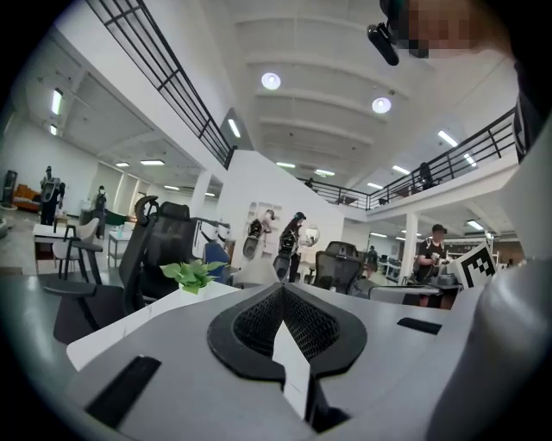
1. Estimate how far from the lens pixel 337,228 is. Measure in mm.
Depth: 3579 millimetres.
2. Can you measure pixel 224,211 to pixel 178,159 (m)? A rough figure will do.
About 2.07 metres, straight-line.
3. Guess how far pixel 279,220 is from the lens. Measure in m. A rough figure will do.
About 3.51 metres from the camera.
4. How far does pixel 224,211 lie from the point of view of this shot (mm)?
3572 millimetres from the camera.
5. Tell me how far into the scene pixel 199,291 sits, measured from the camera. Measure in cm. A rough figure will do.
Pixel 199,291 sits about 39 centimetres away.
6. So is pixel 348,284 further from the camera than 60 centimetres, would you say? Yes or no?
yes
